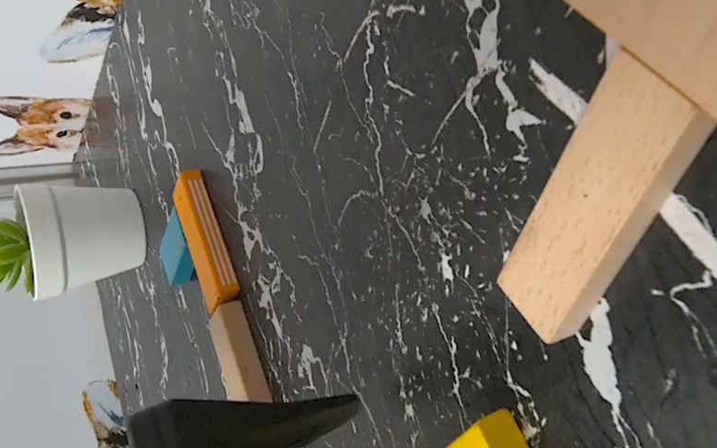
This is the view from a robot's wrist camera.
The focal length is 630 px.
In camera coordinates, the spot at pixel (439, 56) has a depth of 22 centimeters.
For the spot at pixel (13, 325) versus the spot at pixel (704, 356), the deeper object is the spot at pixel (13, 325).
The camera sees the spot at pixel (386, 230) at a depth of 26 centimeters.
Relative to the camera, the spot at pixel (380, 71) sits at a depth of 25 centimeters.
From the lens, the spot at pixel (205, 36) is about 42 centimeters away.
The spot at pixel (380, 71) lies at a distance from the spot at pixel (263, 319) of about 19 centimeters.
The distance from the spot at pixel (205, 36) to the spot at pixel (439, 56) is 24 centimeters.
